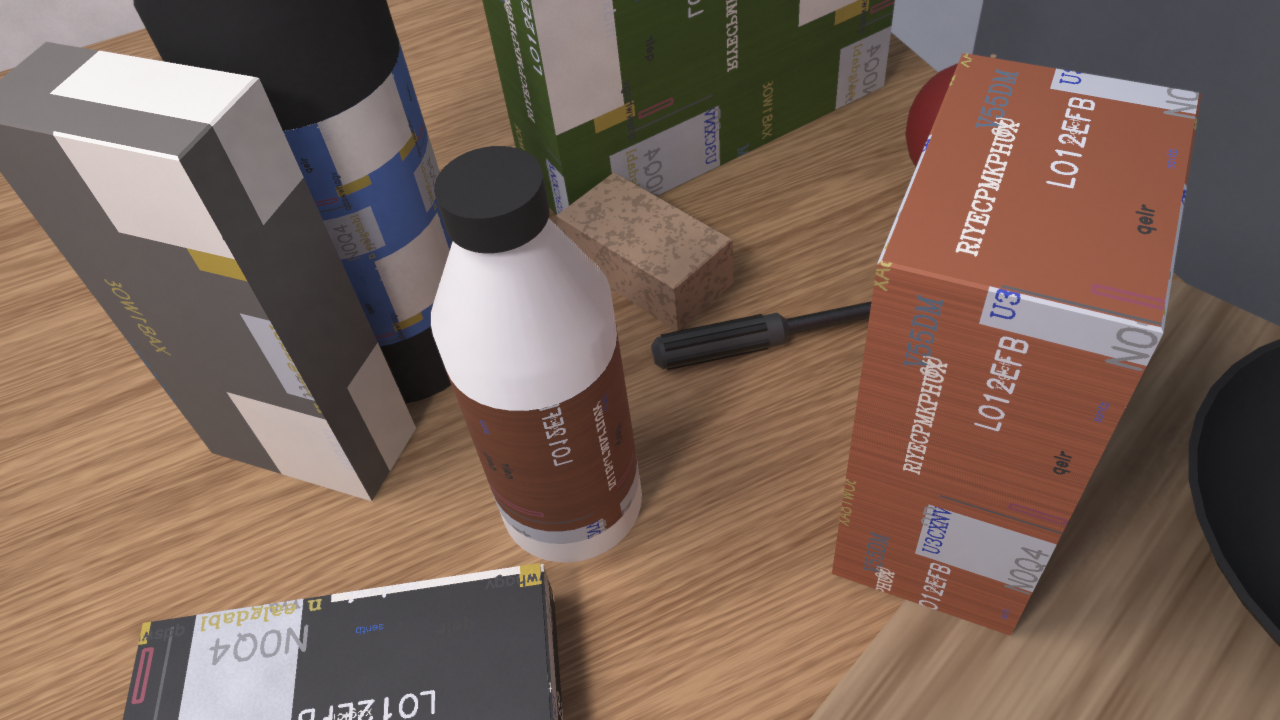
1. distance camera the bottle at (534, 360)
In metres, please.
0.291 m
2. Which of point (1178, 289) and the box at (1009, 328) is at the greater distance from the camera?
point (1178, 289)
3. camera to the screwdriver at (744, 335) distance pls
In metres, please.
0.430 m
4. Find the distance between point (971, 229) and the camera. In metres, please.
0.245 m
